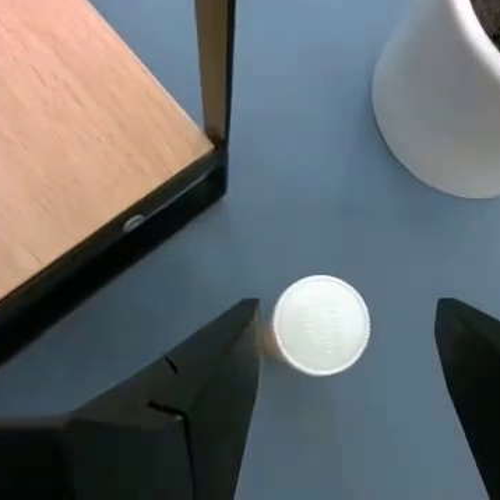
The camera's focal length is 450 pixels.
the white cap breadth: 2.6 centimetres.
